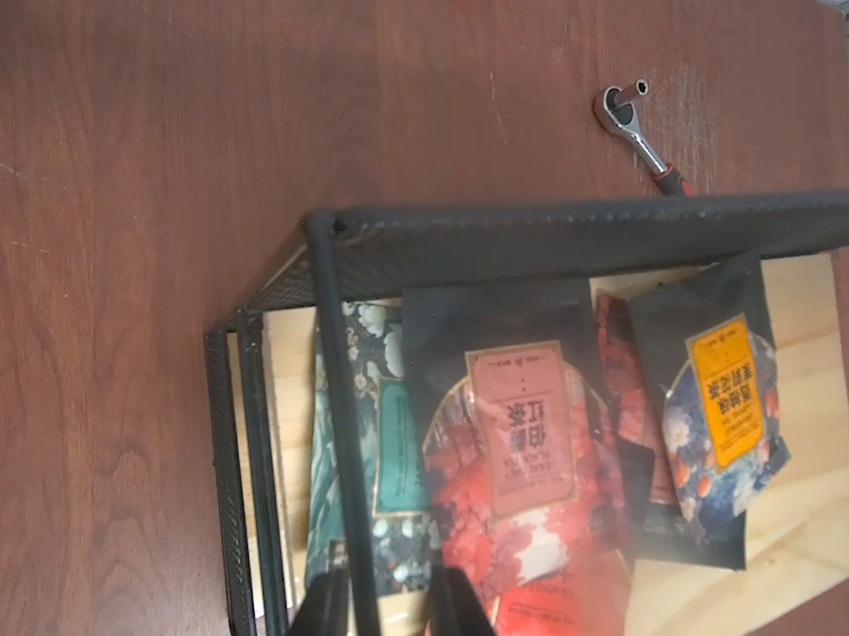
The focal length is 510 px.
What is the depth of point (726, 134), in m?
0.487
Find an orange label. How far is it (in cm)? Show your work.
Pixel: (719, 349)
Edge pixels: (715, 328), (747, 452)
Apparent span = √((747 - 715)² + (452 - 328)²) = 128 px
Actual span ≈ 5.1 cm
Depth = focal length × actual span / apparent span = 510 × 5.1 / 128 = 20.3 cm
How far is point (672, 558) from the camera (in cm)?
19.2
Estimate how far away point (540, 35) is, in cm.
41.4
